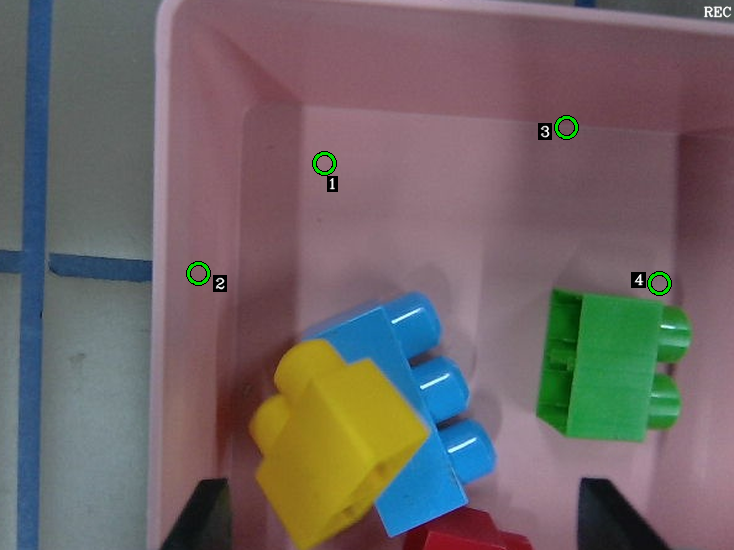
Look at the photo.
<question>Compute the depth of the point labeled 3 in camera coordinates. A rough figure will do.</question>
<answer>274 mm.</answer>
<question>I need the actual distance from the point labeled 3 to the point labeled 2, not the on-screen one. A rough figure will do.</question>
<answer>184 mm.</answer>
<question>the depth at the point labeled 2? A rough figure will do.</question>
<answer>198 mm.</answer>
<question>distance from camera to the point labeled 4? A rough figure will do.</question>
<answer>282 mm.</answer>
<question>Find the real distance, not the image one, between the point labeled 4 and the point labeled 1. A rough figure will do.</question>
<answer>173 mm.</answer>
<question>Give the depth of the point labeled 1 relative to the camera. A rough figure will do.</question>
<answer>266 mm.</answer>
